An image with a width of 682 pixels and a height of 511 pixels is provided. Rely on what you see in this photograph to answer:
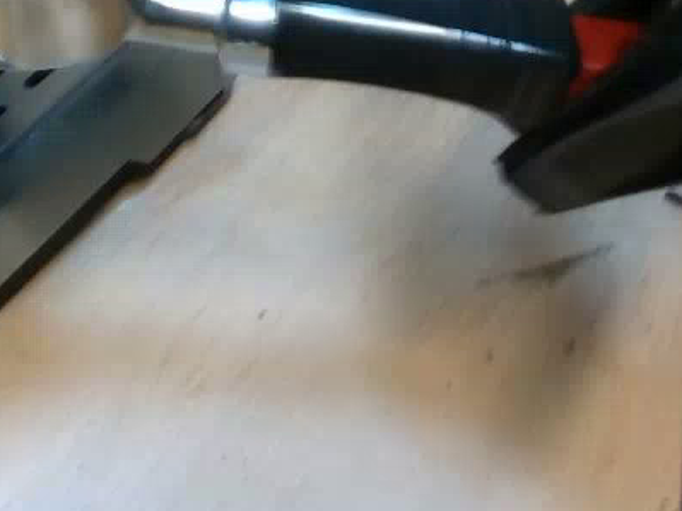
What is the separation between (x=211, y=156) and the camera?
1.445 feet

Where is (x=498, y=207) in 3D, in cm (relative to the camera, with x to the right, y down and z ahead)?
(6.6, -2.0, 43.9)

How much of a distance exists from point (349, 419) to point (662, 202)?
0.18 meters

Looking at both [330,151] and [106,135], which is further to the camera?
[330,151]

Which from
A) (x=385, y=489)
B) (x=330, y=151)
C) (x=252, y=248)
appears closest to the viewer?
(x=385, y=489)

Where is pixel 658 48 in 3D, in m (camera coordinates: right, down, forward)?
(0.066, -0.043, 0.219)

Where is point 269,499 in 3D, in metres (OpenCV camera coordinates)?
(-0.024, 0.080, 0.341)

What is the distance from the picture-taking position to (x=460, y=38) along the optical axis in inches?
9.23

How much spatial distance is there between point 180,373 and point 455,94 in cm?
17.0

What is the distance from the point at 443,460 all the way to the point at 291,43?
17.8 centimetres

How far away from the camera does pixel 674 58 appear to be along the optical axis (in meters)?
0.21

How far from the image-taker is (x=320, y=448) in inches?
14.01

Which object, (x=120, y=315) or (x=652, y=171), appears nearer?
(x=652, y=171)

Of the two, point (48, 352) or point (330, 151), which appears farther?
point (330, 151)

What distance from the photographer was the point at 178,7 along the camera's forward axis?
9.04 inches

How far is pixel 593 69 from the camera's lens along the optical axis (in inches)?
9.35

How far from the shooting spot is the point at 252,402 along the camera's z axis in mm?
364

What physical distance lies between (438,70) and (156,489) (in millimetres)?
176

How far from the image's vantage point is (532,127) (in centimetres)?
25.2

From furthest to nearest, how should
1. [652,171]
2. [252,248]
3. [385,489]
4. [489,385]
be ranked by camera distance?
[252,248] > [489,385] > [385,489] > [652,171]

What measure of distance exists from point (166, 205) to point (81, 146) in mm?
57

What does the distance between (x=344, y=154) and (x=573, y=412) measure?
0.15 meters

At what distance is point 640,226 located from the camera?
1.445 feet
